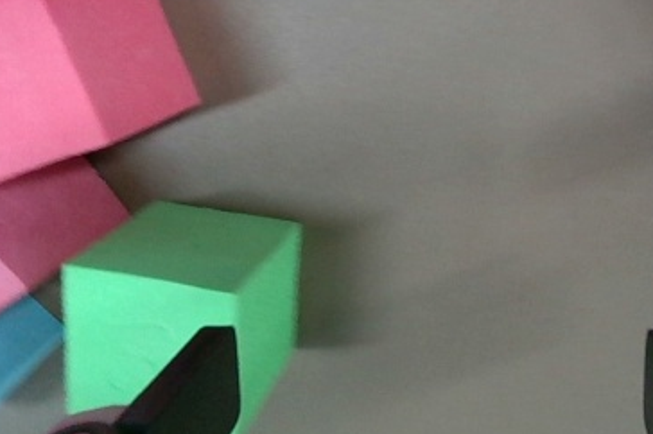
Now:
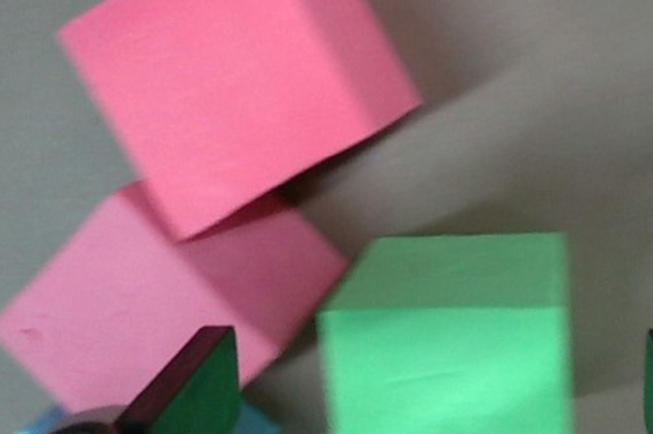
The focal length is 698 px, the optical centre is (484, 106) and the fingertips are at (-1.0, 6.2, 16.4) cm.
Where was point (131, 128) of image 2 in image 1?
out of view
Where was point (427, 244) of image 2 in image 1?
[188, 214]
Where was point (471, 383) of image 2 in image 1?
[172, 334]
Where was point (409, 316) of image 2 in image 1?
[127, 280]
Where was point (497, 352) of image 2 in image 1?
[189, 316]
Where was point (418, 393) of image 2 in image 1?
[133, 335]
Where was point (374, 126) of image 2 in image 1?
[115, 135]
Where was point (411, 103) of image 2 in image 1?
[189, 102]
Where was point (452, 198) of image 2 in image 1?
[222, 178]
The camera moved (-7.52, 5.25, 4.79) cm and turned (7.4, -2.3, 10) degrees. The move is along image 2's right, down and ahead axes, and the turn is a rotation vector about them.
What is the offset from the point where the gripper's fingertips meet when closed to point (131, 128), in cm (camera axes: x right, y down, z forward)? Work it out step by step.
In image 1: out of view, so can't triangulate
Depth by eye ≈ 17.4 cm
Right of the camera = (x - centre x) × depth / focal length = (131 - 484) × 17.4 / 698 = -8.8 cm
Down from the camera = (y - centre y) × depth / focal length = (128 - 106) × 17.4 / 698 = 0.5 cm
Offset = (right, down, depth) - fingertips = (-8.8, 0.5, 17.4) - (-1.0, 6.2, 16.4) = (-7.8, -5.7, 1.0) cm
Would closing now pinch that exact spot? no
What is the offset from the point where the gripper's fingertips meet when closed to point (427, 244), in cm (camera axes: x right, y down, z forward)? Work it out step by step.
In image 1: (188, 214)
Lens distortion: small
With the camera's turn undone = (188, 214) rotated by (-7.4, 2.3, -10) degrees = (243, 355)
Disparity in x = 243 - 427 = -184 px
Pixels from centre = 243 - 484 = -241 px
Depth = (focal length × move right - pixels from centre × move ahead) / disparity = (698 × (-7.52) - (-241) × 4.79) / (-184) = (-5248.96 - (-1154.39)) / (-184) = -4094.57 / (-184) = 22.3 cm
Right of the camera = (x - centre x) × depth / focal length = (427 - 484) × 22.3 / 698 = -1.8 cm
Down from the camera = (y - centre y) × depth / focal length = (244 - 106) × 22.3 / 698 = 4.4 cm
Offset = (right, down, depth) - fingertips = (-1.8, 4.4, 22.3) - (-1.0, 6.2, 16.4) = (-0.8, -1.8, 5.9) cm
Would closing now pinch that exact spot? no
